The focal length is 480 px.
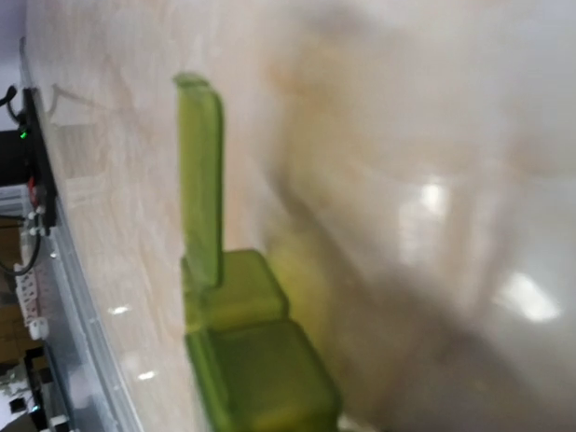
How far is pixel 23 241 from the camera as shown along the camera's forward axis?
783mm

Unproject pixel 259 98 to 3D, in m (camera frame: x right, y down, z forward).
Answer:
(-0.007, -0.029, 0.117)

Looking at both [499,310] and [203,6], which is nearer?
[499,310]

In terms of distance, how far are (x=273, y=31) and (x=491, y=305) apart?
7.7 centimetres

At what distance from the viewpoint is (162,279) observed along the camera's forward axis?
19.8 cm

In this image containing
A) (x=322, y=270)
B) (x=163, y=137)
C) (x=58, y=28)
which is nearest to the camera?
(x=322, y=270)

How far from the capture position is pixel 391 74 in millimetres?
82

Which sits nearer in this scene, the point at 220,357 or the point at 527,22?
the point at 527,22

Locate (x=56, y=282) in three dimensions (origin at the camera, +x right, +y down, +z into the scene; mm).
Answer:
(-260, 75, 499)

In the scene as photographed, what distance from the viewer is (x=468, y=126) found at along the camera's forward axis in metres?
0.071

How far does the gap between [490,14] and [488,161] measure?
0.072ft

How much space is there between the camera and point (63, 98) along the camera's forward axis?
0.342 metres

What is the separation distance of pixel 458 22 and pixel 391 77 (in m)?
0.016

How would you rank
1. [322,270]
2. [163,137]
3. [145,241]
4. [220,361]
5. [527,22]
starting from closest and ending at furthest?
[527,22]
[220,361]
[322,270]
[163,137]
[145,241]

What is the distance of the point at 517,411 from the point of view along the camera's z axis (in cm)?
7.0

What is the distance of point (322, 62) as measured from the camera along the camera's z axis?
3.79 inches

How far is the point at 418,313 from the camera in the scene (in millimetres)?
85

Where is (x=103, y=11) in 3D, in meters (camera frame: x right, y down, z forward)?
(-0.095, -0.105, 0.224)

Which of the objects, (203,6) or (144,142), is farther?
(144,142)

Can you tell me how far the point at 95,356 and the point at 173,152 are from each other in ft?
0.888

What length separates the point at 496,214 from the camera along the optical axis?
0.227 feet

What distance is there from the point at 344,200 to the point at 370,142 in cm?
1.4

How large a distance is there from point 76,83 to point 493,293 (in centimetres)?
29.8
